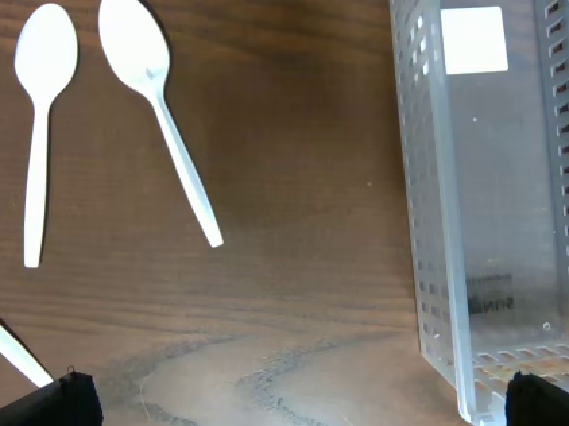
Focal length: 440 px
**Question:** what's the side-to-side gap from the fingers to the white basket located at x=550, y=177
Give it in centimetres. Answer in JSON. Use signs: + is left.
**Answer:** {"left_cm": -17.7}

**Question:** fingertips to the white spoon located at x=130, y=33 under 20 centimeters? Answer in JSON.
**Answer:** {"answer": false}

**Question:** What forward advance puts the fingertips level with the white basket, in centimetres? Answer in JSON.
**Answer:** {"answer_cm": 22.3}

